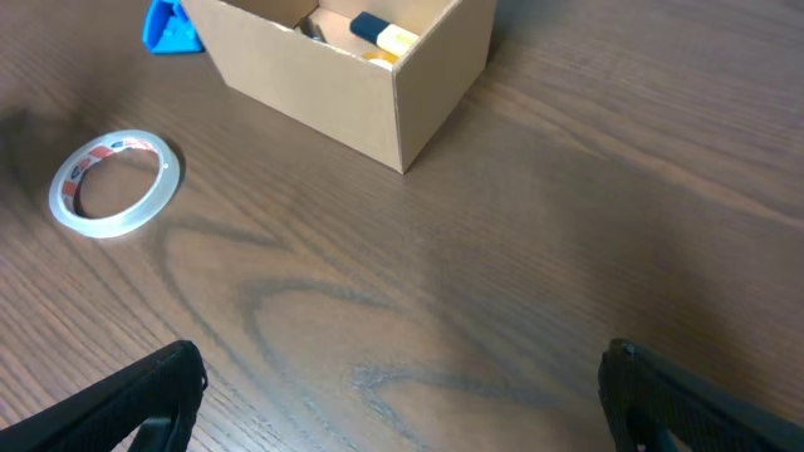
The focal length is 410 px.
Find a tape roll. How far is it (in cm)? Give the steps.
Location: (109, 226)
Edges: (71, 227), (159, 138)
Apparent span = sqrt((159 - 71)^2 + (227 - 138)^2) = 125 px
Physical span: about 9.1 cm
Distance = focal length * physical span / apparent span = 410 * 9.1 / 125 = 29.8 cm
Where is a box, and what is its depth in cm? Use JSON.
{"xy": [381, 107], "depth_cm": 25.6}
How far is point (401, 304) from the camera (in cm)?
26.4
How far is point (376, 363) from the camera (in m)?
0.25
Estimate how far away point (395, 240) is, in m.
0.29
